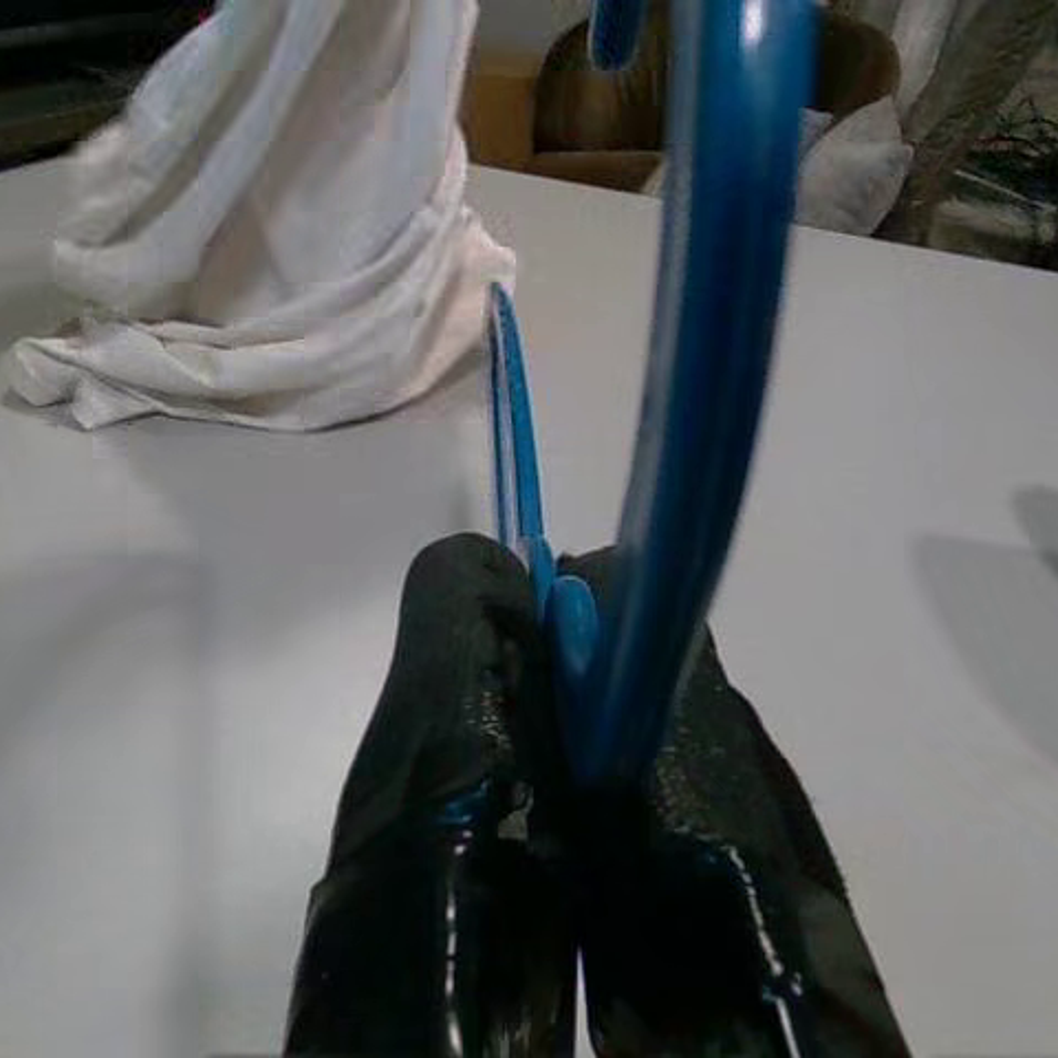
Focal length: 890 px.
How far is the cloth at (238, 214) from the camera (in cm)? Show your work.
Physical size ≈ 16.8 cm
Endpoints: (67, 214), (472, 214)
Apparent size = 472 - 67 = 405 px
Distance from the camera = focal length · physical size / apparent size = 890 · 16.8 / 405 = 36.9 cm
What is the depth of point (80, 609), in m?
0.285
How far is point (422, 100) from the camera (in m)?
0.342
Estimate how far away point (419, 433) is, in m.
0.379
